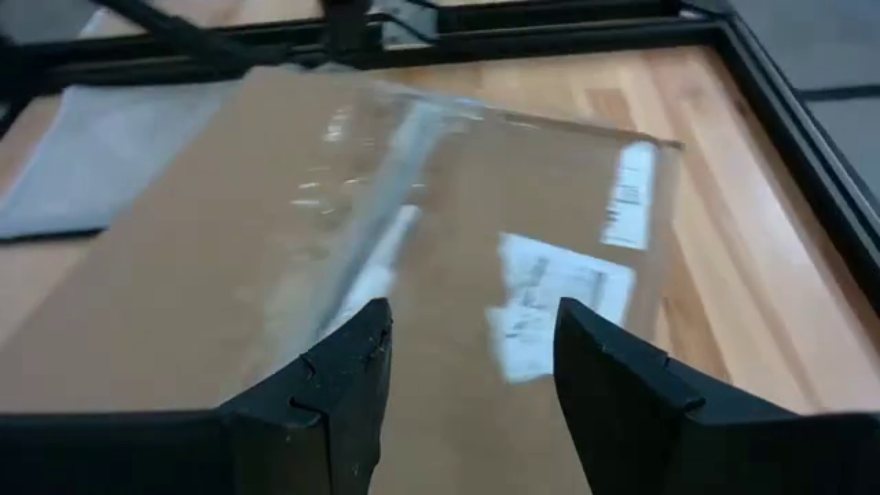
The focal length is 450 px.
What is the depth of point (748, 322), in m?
0.30
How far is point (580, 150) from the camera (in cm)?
38.8
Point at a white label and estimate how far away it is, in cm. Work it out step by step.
Position in the image: (627, 226)
Endpoints: (613, 190), (651, 197)
Span in the image = √((651 − 613)² + (197 − 190)²) = 39 px
Real span ≈ 3.0 cm
Distance from the camera = focal length × real span ÷ span in the image = 450 × 3.0 ÷ 39 = 34.6 cm
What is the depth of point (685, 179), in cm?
36.4
